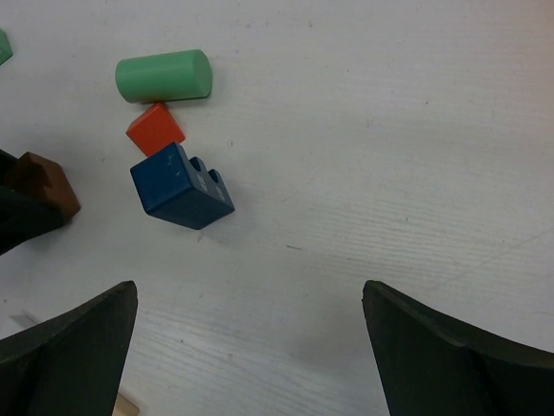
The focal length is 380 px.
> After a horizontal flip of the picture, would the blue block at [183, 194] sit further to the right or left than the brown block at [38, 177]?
left
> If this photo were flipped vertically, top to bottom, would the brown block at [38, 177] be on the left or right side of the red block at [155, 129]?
left
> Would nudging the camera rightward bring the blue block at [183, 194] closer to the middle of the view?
no
